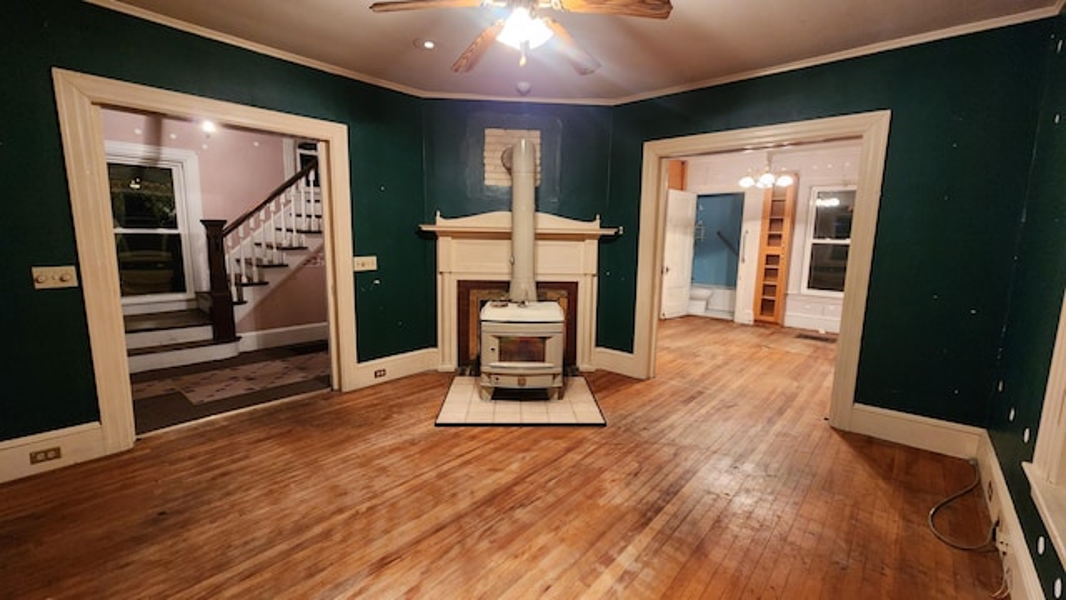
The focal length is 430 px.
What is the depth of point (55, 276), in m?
2.346
